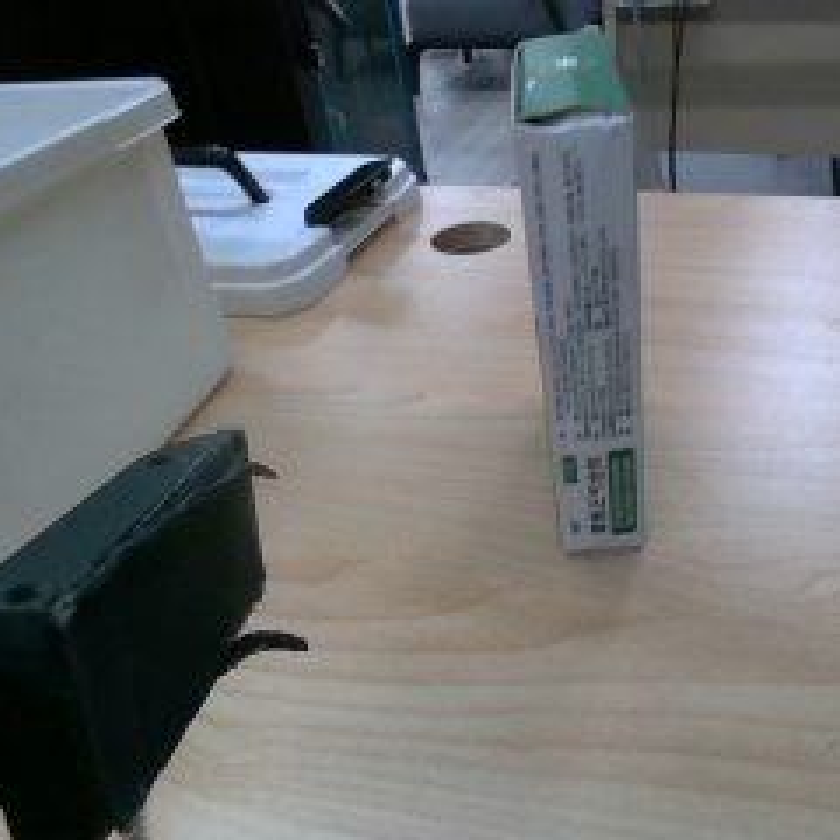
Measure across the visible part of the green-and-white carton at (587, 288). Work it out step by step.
Physical size: about 2.7 cm
Edges: (535, 293), (639, 285)
Apparent size = sqrt((639 - 535)^2 + (293 - 285)^2) = 104 px
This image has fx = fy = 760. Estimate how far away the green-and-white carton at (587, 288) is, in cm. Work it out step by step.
Distance = focal length * physical size / apparent size = 760 * 2.7 / 104 = 19.7 cm
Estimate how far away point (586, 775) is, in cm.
19.4
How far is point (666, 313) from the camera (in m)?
0.377
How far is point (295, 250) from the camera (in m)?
0.404
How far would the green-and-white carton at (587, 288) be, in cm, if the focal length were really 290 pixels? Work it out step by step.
Distance = focal length * physical size / apparent size = 290 * 2.7 / 104 = 7.5 cm
